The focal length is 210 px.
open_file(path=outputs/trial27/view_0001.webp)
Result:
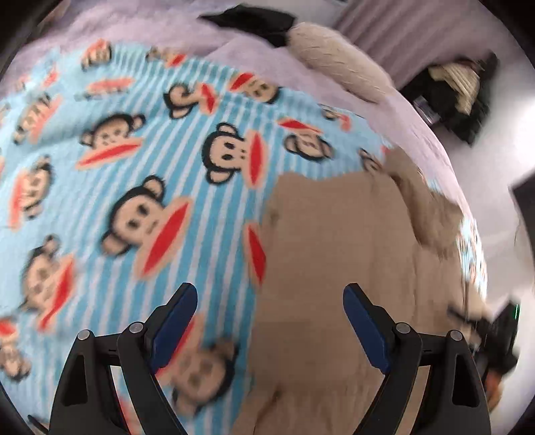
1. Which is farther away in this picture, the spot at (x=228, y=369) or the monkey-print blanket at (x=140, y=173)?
The monkey-print blanket at (x=140, y=173).
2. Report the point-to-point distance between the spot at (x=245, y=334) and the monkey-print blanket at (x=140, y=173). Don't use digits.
One hundred sixty-six millimetres.
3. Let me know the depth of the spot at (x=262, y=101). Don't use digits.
Two hundred fifty-three millimetres.
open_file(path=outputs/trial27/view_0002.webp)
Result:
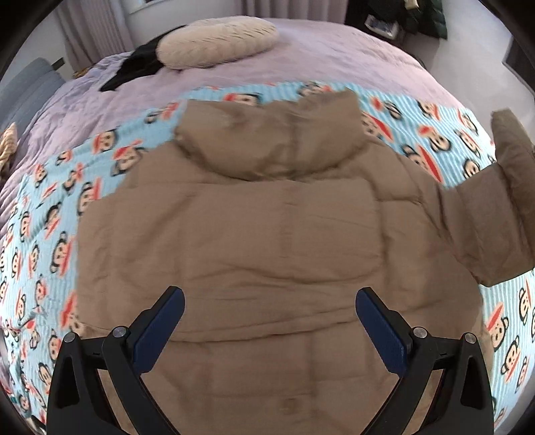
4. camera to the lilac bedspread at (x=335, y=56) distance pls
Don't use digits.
Four hundred ten millimetres.
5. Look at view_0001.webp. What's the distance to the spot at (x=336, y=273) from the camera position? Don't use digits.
One hundred fifty-five millimetres.
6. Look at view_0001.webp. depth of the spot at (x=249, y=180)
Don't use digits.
One hundred ninety-nine millimetres.
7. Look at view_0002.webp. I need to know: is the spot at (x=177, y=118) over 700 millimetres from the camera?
No.
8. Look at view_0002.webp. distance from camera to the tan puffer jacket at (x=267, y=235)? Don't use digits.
One hundred eighty-five millimetres.
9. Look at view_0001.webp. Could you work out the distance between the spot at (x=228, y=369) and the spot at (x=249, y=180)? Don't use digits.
One hundred seventy-one millimetres.
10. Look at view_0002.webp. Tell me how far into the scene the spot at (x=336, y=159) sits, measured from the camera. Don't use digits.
Two hundred seventeen millimetres.
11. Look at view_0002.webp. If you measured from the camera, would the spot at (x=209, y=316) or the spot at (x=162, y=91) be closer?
The spot at (x=209, y=316).
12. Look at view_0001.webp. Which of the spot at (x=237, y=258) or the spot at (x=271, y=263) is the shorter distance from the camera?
The spot at (x=271, y=263).
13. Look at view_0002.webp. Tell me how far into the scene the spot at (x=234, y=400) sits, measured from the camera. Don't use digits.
One hundred thirty-one millimetres.
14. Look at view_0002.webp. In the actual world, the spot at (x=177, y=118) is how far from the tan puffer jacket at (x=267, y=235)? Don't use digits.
Two hundred seventy-three millimetres.
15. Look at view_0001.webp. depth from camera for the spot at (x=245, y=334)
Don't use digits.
One hundred fifty millimetres.
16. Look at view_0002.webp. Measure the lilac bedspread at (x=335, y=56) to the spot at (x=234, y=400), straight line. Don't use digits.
Seven hundred twenty-three millimetres.
